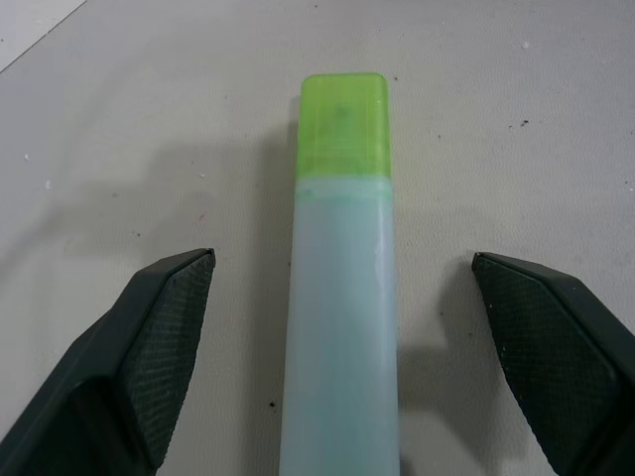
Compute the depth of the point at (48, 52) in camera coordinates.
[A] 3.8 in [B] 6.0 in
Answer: B
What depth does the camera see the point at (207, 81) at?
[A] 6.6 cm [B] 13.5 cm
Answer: B
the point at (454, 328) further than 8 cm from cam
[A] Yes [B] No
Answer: A
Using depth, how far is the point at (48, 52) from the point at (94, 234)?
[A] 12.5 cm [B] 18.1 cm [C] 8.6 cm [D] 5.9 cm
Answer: C
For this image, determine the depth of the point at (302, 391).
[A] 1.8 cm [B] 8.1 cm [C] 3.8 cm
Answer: B
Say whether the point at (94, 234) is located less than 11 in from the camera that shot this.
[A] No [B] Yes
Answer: B
